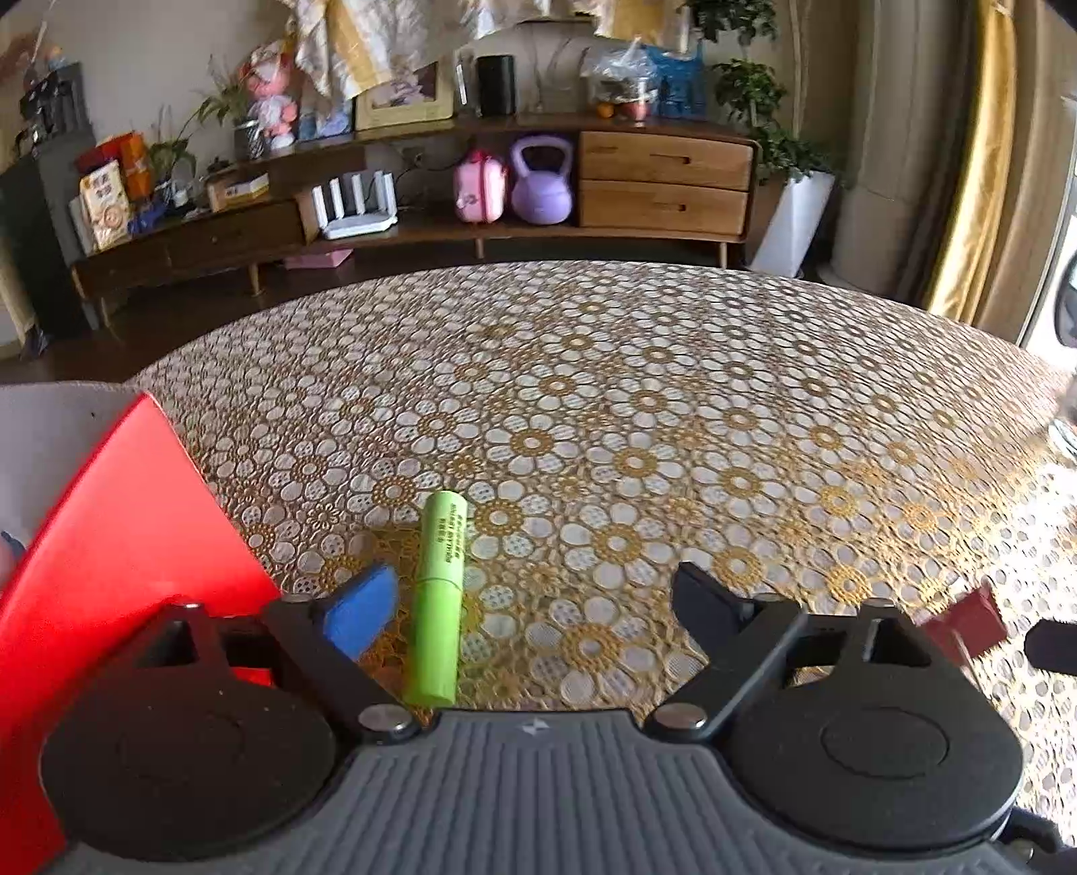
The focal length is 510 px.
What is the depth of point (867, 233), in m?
1.27
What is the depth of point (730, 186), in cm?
124.2
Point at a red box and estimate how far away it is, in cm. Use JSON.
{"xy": [122, 538], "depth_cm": 8.2}
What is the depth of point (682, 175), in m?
1.23
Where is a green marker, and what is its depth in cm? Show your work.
Position in the image: (439, 598)
Opposite edges: (413, 597), (462, 602)
Apparent span = √((462 - 413)² + (602 - 597)²) = 49 px
Real span ≈ 1.7 cm
Depth = focal length × real span / apparent span = 510 × 1.7 / 49 = 17.7 cm
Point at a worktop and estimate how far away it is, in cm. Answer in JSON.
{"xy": [672, 403], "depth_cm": 25.9}
